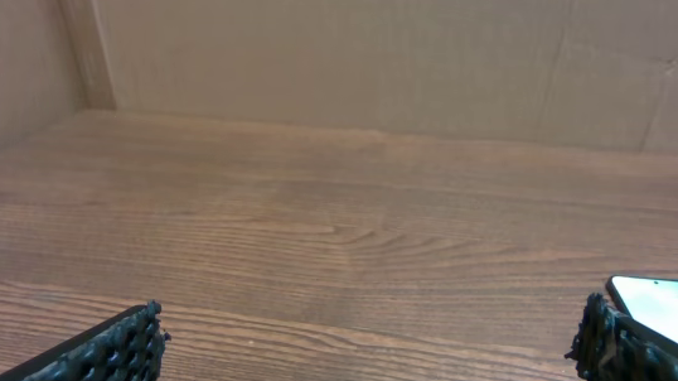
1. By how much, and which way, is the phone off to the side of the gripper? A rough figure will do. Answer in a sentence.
To be in line with the phone, the fingertips should slide 0.25 meters to the right.
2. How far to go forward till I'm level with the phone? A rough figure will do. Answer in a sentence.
Counting only the direction the gripper points, the phone is ahead of the jaw tips by 0.17 meters.
